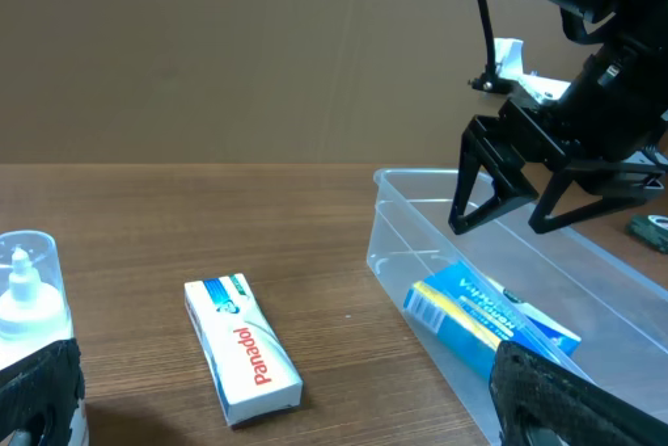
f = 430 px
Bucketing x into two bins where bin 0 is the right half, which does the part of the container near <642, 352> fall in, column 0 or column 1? column 0
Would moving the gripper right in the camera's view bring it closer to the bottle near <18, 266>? no
